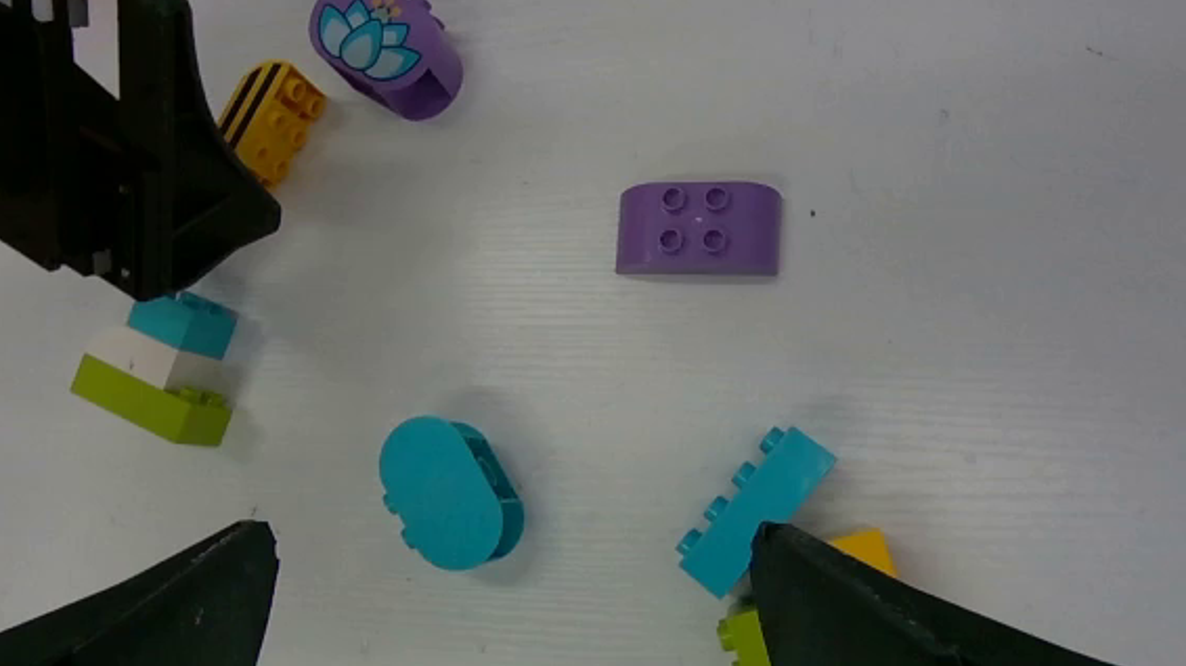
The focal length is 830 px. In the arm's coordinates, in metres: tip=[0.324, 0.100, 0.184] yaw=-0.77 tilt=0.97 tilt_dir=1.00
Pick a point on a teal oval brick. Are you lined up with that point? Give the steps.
Teal oval brick: at (447, 493)
Spot straight below the gripper: (642, 517)
Error right in the picture ≈ -0.071 m
Error up in the picture ≈ 0.010 m
Picture right, in the arm's axes = (cos(yaw), sin(yaw)) = (cos(-0.77), sin(-0.77)) = (0.718, -0.696)
Picture up, in the arm's axes = (-sin(yaw), cos(yaw)) = (0.696, 0.718)
Move = error right × picture right + error up × picture up = -0.071 × (0.718, -0.696) + 0.010 × (0.696, 0.718) = (-0.044, 0.057) m
Target = tip + move = (0.324, 0.100) + (-0.044, 0.057) = (0.280, 0.157) m
Length of the move = √((-0.044)² + 0.057²) = 0.072 m
Lined up (within 0.02 m)? 0.072 ≥ 0.02, so no
